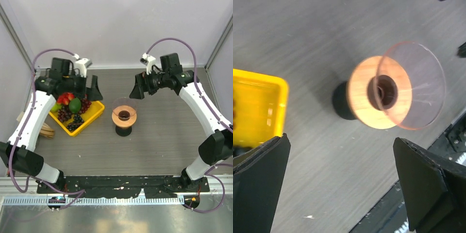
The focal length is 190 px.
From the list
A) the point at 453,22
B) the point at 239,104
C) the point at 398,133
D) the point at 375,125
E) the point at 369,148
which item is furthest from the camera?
the point at 453,22

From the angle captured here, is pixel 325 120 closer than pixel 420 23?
Yes

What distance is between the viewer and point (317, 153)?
1.371 feet

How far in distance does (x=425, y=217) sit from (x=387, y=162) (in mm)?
406

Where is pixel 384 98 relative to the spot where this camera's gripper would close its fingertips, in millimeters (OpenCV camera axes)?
(67, -50, 181)

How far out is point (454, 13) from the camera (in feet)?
1.92

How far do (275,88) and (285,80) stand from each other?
0.141ft

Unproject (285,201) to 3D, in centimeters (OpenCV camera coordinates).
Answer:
(-13.4, 17.8, 39.2)

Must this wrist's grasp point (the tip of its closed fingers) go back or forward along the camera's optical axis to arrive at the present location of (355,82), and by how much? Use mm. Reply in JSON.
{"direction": "forward", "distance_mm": 146}

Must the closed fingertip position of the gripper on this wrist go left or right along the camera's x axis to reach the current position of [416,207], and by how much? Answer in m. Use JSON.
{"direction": "right", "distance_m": 0.044}

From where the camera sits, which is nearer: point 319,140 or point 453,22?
point 319,140

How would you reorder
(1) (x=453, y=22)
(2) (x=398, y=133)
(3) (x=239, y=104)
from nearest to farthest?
1. (3) (x=239, y=104)
2. (2) (x=398, y=133)
3. (1) (x=453, y=22)

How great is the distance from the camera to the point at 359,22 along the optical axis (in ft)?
1.50

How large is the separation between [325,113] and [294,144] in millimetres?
94

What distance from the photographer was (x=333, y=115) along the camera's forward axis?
17.00 inches

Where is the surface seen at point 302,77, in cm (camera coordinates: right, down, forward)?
(-10.1, -8.3, 40.4)

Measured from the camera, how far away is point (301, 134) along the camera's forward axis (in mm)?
404

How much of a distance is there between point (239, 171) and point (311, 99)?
1.120 feet

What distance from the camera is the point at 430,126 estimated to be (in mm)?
547

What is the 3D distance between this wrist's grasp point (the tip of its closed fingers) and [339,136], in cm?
29.1

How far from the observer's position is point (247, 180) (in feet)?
0.27

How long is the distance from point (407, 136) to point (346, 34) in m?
0.30

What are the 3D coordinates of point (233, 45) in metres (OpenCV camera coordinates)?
(-0.220, -0.135, 0.352)

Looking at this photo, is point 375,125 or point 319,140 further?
point 319,140

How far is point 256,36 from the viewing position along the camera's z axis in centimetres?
36.8

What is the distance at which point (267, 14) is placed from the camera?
0.38 meters

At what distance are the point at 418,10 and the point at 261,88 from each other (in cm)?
46.1
